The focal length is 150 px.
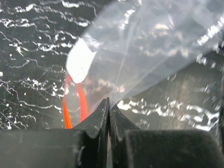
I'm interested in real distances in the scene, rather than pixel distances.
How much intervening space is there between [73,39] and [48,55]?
7.5 centimetres

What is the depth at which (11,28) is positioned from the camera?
0.426 meters

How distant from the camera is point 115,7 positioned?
1.306ft

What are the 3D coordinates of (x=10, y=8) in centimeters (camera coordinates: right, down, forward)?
(-31.0, -23.0, 45.4)

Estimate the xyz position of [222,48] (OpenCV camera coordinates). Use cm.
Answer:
(23.7, -7.6, 32.4)

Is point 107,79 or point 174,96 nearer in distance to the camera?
point 174,96

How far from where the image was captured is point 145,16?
376 millimetres

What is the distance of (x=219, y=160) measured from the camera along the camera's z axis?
30 mm

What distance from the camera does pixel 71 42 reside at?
38.2cm

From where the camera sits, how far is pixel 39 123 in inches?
12.87

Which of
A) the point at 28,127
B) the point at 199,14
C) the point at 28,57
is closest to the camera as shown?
the point at 28,127

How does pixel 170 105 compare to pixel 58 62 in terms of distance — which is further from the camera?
pixel 58 62

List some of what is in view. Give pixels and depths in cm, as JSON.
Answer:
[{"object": "zipper", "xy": [82, 103], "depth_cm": 32.8}]

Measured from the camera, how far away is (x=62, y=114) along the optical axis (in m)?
0.327

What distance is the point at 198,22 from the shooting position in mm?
351

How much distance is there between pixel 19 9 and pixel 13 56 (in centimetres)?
16.1

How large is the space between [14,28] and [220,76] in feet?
1.740

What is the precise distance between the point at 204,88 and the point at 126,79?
0.159 meters
